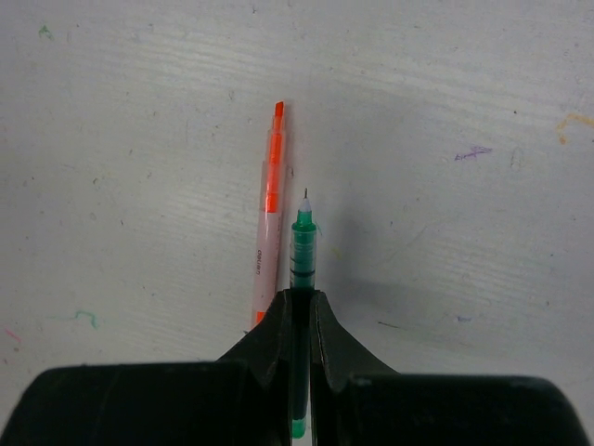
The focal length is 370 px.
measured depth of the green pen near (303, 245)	5.1 in.
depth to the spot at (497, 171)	5.6 in.
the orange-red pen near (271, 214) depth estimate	6.2 in.
